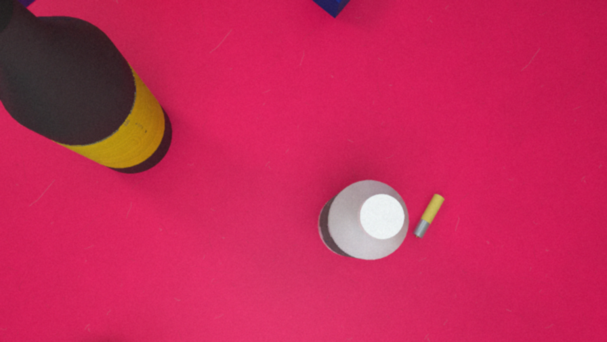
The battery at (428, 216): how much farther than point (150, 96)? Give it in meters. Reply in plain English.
Just about 0.088 metres.

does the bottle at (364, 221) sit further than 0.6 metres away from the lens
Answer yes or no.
No.

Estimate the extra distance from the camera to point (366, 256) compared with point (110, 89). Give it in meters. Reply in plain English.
by 0.078 metres

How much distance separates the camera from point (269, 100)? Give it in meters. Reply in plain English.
Close to 0.544 metres.

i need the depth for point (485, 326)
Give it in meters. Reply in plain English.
The camera is 0.528 metres from point (485, 326).

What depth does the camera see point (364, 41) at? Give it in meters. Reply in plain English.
It's 0.558 metres away.

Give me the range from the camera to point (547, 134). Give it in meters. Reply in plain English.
Maybe 0.557 metres.

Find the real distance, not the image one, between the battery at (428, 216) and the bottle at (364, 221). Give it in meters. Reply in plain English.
0.168 metres

